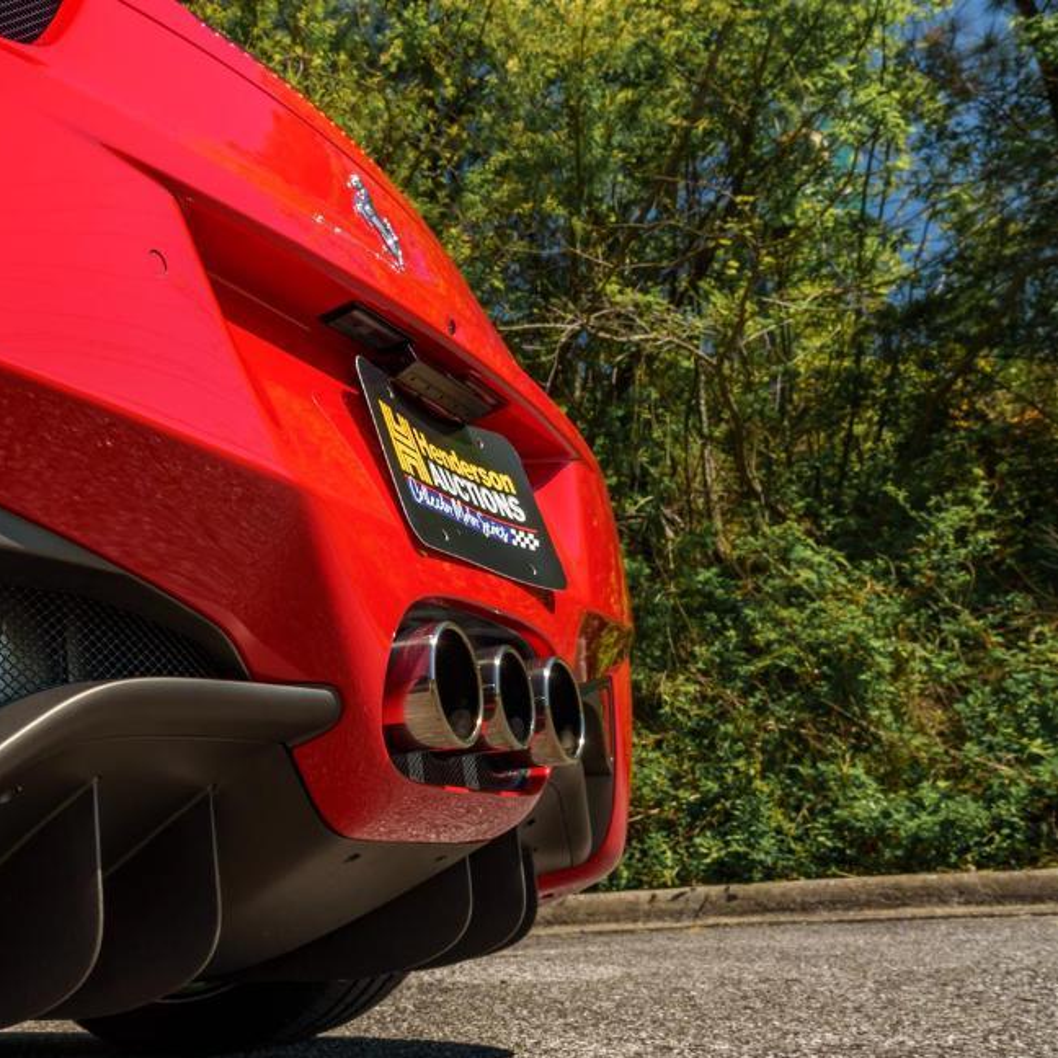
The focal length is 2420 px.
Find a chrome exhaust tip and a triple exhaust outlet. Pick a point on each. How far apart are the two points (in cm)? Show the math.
Chrome exhaust tip: at (435, 689), depth ≈ 172.0 cm
Triple exhaust outlet: at (480, 697), depth ≈ 179.9 cm
Difference across the image ≈ 4.3 cm
Depth difference = 179.9 − 172.0 = 7.9 cm
Total distance = √(difference across the image² + depth difference²) = √(4.3² + 7.9²) = 9.0 cm
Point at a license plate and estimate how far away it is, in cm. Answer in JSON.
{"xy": [461, 487], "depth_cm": 193.2}
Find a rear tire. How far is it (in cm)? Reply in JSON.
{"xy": [244, 1017], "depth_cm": 238.7}
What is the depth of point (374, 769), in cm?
171.8
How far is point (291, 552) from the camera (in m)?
1.638
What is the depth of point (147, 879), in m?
1.747
